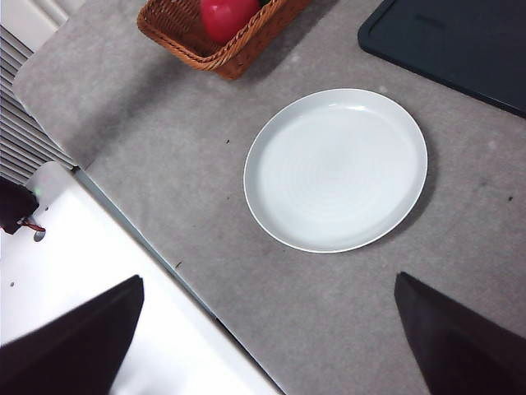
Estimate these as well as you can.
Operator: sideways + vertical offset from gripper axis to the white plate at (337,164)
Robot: Go 7.1 centimetres to the right and 3.8 centimetres down.
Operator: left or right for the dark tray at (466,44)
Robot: Hmm, right.
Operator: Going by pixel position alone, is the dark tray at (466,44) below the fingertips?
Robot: No.
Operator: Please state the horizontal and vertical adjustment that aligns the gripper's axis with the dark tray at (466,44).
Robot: In gripper coordinates, pointing the fingers straight at the dark tray at (466,44) calls for a shift of 20.7 centimetres to the right and 7.9 centimetres up.
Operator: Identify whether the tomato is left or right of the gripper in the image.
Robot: Hmm, left.
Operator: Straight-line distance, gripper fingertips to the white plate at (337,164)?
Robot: Around 28.3 centimetres to the white plate.
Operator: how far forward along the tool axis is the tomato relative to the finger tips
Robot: About 38.9 centimetres.
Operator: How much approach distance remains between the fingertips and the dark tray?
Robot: I'd say 31.9 centimetres.
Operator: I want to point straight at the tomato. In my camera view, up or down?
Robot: Should be up.
